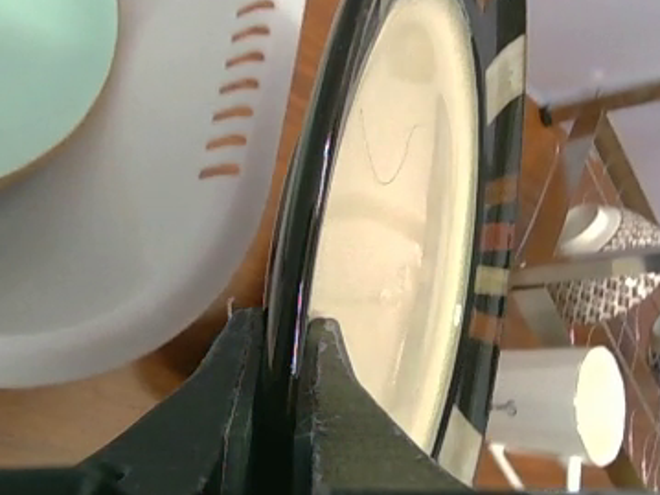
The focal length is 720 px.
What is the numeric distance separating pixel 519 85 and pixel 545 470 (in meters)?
0.44

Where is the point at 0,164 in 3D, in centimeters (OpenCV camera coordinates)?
(-13.0, -3.3, 28.0)

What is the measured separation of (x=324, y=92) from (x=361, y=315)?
9.8cm

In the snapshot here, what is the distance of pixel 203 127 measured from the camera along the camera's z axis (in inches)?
10.54

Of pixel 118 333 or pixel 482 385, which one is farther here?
pixel 482 385

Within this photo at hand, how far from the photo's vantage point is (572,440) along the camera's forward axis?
50.3cm

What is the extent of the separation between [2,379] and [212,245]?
7.8 centimetres

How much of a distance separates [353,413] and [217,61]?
0.694 ft

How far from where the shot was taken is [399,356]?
228 millimetres

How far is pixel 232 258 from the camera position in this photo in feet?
0.81

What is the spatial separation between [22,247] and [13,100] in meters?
0.07

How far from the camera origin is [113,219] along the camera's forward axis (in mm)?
281

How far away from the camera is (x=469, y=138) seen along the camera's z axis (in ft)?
0.78

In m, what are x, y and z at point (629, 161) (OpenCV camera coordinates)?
(0.322, -0.093, 0.764)

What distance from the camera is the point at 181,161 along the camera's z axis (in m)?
0.27

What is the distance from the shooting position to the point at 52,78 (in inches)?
12.00

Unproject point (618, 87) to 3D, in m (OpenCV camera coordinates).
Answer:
(0.291, -0.162, 0.714)

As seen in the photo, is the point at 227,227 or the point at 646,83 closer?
the point at 227,227

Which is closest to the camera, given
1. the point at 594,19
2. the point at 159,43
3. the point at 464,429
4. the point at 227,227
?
the point at 227,227

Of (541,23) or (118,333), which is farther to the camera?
(541,23)

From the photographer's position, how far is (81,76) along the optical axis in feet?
1.02

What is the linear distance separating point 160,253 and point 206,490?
0.19m

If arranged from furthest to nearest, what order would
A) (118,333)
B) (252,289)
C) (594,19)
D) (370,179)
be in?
(594,19), (252,289), (118,333), (370,179)
